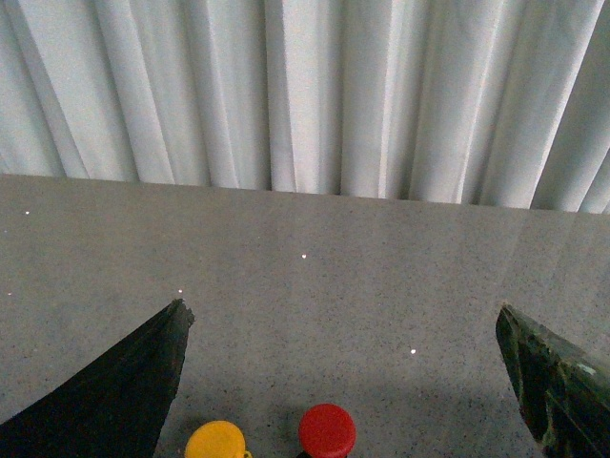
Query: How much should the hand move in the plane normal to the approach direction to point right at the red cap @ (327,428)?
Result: 0.2 inches right; 6.5 inches down
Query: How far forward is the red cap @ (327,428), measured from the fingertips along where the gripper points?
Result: 2.9 inches
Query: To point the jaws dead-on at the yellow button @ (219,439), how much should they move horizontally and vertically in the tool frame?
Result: 2.5 inches left; 6.6 inches down
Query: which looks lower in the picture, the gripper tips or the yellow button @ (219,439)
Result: the yellow button @ (219,439)
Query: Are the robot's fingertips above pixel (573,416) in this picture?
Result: yes
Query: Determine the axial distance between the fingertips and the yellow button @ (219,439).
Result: 2.7 inches
